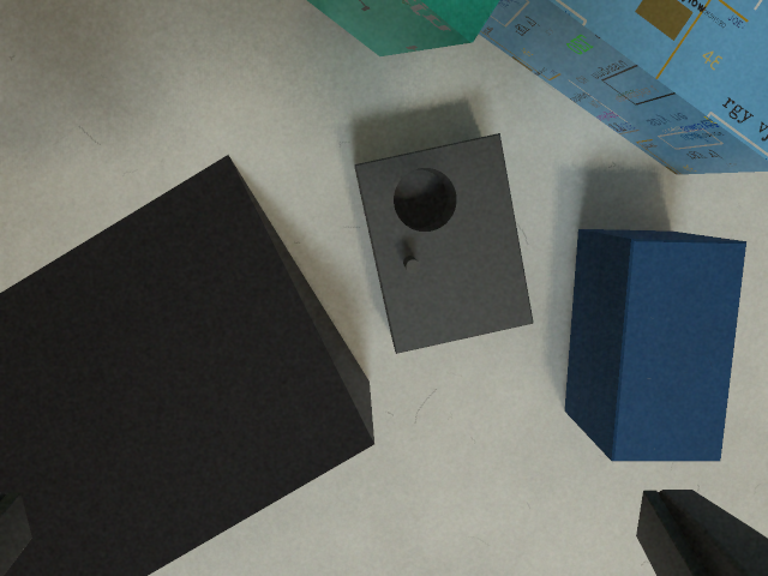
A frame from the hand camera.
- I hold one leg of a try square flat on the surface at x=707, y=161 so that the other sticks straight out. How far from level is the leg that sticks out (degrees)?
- Approx. 0°.
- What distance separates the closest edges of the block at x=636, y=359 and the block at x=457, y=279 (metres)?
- Approx. 0.02 meters.
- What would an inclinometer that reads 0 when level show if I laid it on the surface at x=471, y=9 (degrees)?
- Approx. 16°.
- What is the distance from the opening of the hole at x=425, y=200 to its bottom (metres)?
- Approx. 0.02 meters.
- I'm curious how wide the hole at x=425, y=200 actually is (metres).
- Approx. 0.02 meters.
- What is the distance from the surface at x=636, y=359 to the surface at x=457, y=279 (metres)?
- Approx. 0.06 meters.
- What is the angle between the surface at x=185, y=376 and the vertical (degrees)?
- Approx. 59°.
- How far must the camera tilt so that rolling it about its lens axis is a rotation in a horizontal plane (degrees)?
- Approx. 10°.
